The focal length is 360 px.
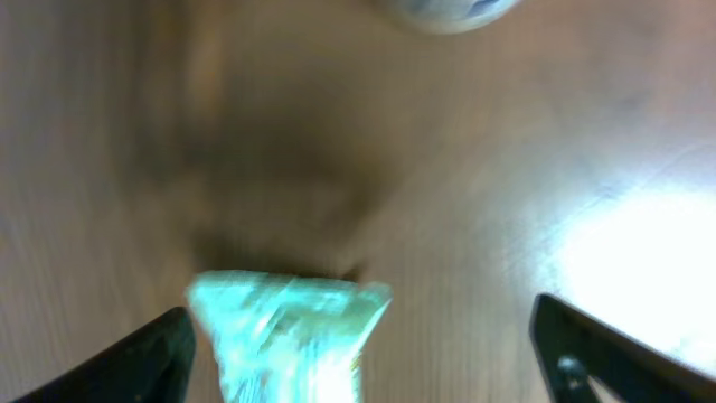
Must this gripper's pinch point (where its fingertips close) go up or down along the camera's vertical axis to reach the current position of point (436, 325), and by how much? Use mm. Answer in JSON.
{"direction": "down", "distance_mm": 26}

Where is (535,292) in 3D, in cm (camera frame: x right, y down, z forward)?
(8.3, 4.3, 16.6)

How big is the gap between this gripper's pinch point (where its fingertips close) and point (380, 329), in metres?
0.090

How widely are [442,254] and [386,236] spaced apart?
2.7cm

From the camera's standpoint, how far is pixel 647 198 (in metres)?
0.153

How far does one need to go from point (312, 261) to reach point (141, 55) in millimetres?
130

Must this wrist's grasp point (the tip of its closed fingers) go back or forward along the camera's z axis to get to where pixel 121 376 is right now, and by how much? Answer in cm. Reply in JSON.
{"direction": "back", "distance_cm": 2.8}

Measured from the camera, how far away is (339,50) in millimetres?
161

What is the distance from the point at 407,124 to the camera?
0.162m

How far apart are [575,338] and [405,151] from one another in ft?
0.343

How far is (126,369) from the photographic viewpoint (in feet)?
0.226

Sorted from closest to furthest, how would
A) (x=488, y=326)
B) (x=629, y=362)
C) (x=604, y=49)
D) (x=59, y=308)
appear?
1. (x=629, y=362)
2. (x=604, y=49)
3. (x=488, y=326)
4. (x=59, y=308)

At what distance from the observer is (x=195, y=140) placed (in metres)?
0.177

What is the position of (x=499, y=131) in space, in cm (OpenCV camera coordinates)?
(6.3, -3.0, 15.7)

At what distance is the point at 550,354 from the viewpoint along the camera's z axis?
8.0 centimetres

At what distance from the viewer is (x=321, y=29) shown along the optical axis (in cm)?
16.0

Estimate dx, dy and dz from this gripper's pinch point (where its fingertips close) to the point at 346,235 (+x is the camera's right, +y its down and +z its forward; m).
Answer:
(-0.004, -0.018, 0.079)

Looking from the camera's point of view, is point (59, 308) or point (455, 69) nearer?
point (455, 69)

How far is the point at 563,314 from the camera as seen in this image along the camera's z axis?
87mm

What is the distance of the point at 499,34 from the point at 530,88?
2.6 cm

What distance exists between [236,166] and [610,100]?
16.7 cm

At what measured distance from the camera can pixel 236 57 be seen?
168 millimetres

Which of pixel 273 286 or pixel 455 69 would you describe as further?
pixel 273 286

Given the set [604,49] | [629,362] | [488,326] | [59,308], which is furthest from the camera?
[59,308]

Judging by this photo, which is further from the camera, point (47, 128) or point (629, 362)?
point (47, 128)

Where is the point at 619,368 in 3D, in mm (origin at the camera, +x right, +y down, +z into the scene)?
(44, 28, 60)

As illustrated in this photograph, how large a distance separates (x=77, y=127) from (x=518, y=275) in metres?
0.230
